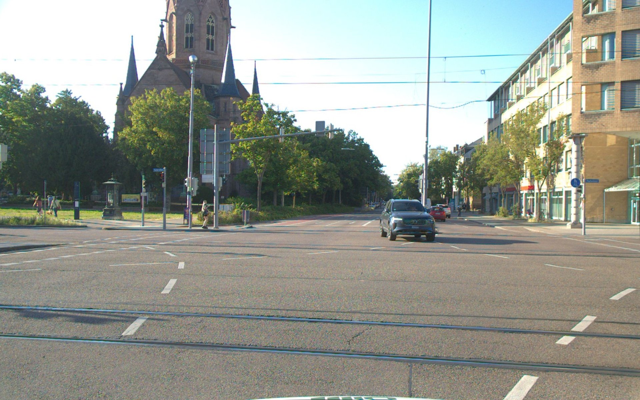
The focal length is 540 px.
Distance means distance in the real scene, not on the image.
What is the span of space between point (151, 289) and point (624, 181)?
4952cm

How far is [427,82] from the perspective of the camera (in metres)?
31.7

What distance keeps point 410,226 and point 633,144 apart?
35524mm

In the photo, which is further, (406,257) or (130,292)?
(406,257)

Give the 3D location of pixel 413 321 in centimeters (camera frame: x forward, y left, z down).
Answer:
(703, -116, 155)

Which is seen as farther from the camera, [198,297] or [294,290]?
[294,290]

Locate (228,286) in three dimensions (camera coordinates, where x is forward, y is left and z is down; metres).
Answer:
(9.42, 1.69, 1.49)

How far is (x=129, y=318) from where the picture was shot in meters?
6.96

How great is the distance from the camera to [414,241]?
22.3 metres

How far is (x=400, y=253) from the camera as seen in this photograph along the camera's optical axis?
1664 cm

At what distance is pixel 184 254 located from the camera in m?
15.2

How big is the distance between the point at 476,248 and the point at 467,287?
10.7 metres

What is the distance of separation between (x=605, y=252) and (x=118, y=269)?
15729mm

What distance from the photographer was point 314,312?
739 centimetres

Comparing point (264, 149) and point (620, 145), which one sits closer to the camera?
point (620, 145)

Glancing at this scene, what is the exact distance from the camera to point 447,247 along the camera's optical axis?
64.7ft

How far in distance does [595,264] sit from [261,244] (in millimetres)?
10860

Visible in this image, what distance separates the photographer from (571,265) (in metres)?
13.7

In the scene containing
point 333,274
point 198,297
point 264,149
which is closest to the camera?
point 198,297

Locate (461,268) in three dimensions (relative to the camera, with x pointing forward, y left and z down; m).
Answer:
(12.61, -3.20, 1.59)

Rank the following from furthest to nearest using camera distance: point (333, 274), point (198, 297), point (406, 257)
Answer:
point (406, 257)
point (333, 274)
point (198, 297)

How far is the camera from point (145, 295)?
8464 millimetres

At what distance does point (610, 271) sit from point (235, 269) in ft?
27.9
